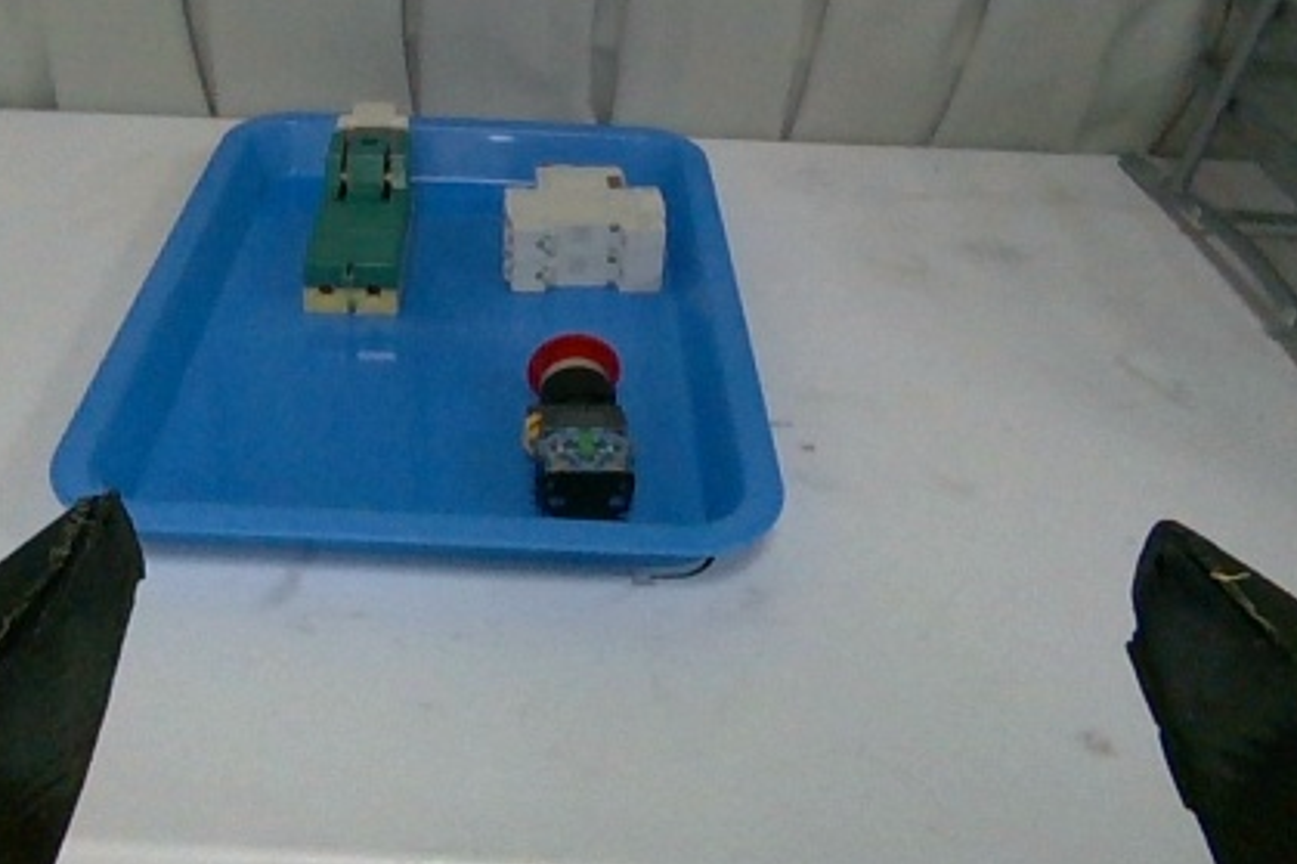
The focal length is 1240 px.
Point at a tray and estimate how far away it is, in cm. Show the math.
Pixel: (246, 419)
Edges: (127, 319), (751, 355)
Span in pixels = √((751 - 127)² + (355 - 319)²) = 625 px
Actual span ≈ 26.2 cm
Distance from the camera = focal length × actual span / span in pixels = 1240 × 26.2 / 625 = 52.0 cm
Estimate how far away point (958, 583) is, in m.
0.449
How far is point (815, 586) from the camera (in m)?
0.445
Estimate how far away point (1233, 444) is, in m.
0.521
